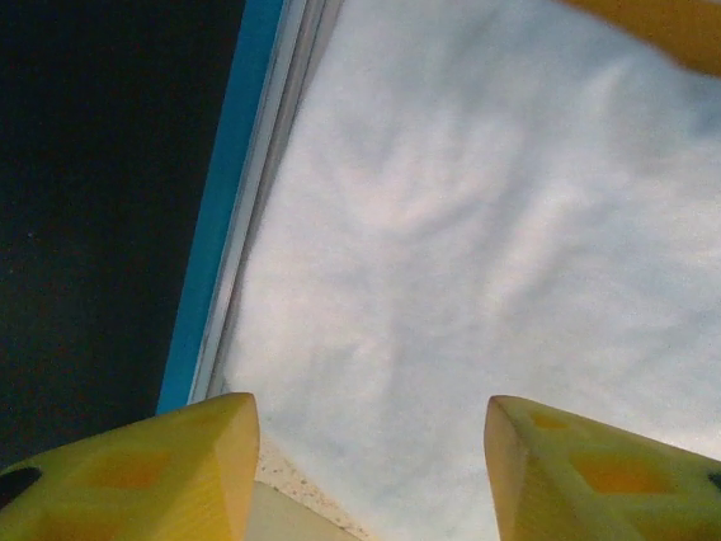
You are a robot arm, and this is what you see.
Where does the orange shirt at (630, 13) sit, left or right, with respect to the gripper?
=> right
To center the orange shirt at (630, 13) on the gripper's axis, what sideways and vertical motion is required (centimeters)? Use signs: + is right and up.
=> 9.9, 6.5
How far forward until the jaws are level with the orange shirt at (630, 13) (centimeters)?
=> 14.2
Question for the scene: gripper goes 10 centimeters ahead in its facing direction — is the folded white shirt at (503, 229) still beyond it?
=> No.
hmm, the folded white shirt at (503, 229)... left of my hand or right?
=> right
